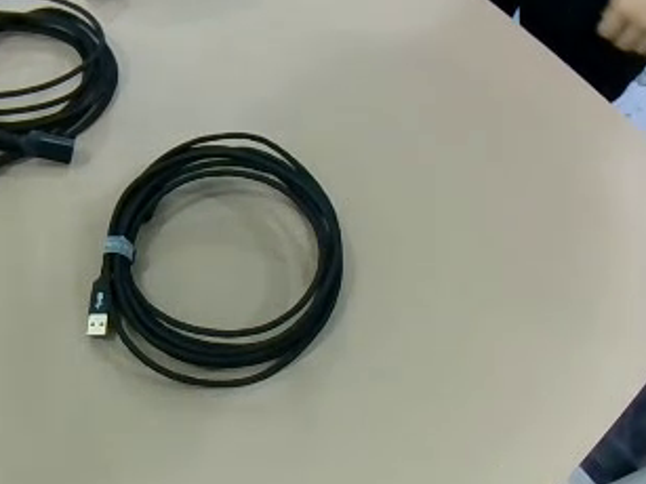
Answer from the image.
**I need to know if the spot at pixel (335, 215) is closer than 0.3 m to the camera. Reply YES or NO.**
NO.

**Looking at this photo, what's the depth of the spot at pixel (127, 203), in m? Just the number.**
0.45

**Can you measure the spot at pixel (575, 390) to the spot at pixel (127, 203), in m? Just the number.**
0.30

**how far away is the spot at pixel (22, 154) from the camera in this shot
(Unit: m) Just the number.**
0.47

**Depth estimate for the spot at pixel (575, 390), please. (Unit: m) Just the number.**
0.46

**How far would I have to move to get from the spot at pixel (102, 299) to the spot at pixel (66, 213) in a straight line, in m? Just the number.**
0.07

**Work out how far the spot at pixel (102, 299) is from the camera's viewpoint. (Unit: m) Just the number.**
0.42

